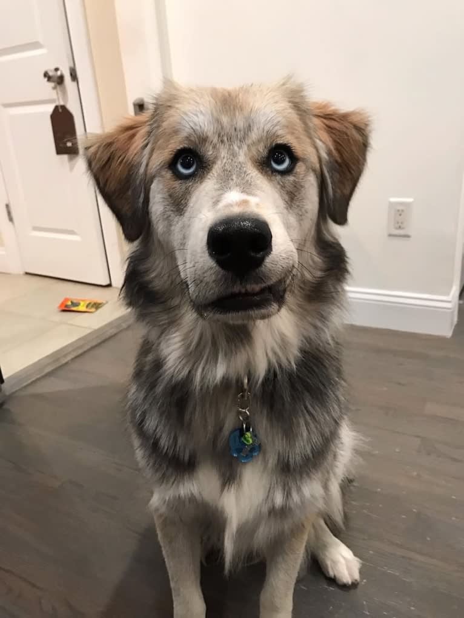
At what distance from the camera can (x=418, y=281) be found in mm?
2334

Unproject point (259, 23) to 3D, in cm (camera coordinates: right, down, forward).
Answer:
(12, -126, 228)

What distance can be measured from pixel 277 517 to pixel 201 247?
564 mm

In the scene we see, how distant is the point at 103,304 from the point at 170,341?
2031mm

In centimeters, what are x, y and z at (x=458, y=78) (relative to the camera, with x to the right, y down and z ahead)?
(89, -90, 201)

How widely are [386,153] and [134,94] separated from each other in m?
1.33

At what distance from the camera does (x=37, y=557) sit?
4.37 feet

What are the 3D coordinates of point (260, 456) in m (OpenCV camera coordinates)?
(0.06, 0.29, 1.01)

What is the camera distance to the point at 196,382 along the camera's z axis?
102 centimetres

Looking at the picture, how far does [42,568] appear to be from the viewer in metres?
1.30

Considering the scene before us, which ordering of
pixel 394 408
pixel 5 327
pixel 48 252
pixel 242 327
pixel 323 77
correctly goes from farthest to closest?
pixel 48 252 > pixel 5 327 > pixel 323 77 > pixel 394 408 > pixel 242 327

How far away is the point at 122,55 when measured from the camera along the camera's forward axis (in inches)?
104

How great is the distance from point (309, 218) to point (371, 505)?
86 centimetres

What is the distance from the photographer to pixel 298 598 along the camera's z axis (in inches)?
47.0

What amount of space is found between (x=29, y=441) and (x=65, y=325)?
103cm

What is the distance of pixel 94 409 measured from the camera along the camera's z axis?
1956mm

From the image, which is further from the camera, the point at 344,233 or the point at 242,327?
the point at 344,233

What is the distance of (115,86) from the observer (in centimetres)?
280

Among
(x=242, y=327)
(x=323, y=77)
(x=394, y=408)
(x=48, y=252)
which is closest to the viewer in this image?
(x=242, y=327)

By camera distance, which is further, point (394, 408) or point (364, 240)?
point (364, 240)

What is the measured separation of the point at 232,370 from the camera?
1008 millimetres

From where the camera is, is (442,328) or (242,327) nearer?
(242,327)

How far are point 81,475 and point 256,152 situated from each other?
1160mm
